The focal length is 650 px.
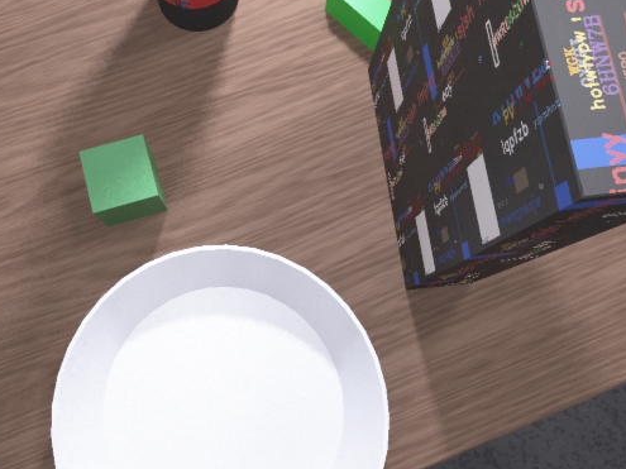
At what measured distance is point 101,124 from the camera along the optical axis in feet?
1.796

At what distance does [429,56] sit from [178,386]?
0.308 metres

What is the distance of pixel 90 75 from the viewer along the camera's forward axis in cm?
55.5

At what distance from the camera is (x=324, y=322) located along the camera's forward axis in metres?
0.511

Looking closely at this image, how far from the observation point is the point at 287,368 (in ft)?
1.694

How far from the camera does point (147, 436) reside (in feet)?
1.636

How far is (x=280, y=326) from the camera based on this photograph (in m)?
0.522

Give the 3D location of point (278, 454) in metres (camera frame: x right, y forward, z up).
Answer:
(-0.027, 0.504, -0.166)

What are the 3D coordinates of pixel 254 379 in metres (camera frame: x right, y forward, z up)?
(-0.046, 0.513, -0.113)

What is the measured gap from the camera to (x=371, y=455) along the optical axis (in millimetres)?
478

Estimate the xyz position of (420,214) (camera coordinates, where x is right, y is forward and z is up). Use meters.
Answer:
(0.074, 0.463, 0.015)

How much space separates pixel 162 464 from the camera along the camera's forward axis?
19.52 inches

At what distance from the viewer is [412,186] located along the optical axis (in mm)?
474

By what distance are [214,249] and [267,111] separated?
5.64 inches
